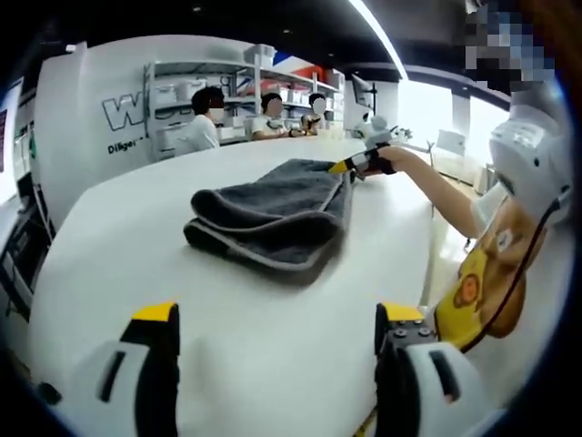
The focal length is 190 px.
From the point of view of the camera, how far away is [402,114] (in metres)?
4.26

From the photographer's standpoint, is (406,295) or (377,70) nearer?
(406,295)

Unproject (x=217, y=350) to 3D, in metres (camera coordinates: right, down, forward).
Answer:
(-0.052, 0.102, 0.114)

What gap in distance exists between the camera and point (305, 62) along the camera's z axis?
3572mm

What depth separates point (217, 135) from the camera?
2.20 metres

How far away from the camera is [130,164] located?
69.82 inches

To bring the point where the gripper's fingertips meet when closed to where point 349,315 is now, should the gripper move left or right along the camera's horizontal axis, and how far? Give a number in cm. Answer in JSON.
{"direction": "right", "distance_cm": 5.8}

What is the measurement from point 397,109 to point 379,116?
5.79m

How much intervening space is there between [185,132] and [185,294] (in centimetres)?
136.0

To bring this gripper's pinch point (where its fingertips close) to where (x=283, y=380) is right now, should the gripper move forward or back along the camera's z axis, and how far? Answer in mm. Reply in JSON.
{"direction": "back", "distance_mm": 28}

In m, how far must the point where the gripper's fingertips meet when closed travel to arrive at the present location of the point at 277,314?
0.04

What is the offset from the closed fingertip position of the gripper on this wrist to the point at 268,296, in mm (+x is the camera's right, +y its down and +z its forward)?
(-13, 22, 42)

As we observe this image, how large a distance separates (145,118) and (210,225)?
2.64 meters

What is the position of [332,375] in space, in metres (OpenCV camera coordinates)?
(0.033, 0.110, 0.097)

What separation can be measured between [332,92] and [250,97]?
117.91 inches

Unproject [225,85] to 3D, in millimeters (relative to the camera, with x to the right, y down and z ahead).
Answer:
(-980, -2163, 2476)

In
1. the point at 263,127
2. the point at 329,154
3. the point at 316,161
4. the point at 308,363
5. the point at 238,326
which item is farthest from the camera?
the point at 263,127

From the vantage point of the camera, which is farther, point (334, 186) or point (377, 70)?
point (377, 70)

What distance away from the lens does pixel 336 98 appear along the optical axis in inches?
170.13

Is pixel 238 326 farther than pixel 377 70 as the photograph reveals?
No

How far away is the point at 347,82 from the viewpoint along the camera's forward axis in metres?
4.45

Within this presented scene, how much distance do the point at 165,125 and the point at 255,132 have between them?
1.41 meters

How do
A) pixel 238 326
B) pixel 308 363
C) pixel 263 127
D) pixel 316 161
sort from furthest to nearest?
pixel 263 127 → pixel 316 161 → pixel 238 326 → pixel 308 363

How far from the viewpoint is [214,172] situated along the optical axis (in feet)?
1.81

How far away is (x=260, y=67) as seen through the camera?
217.7 cm

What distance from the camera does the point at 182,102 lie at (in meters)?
1.59

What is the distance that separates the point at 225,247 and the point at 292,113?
4215 mm
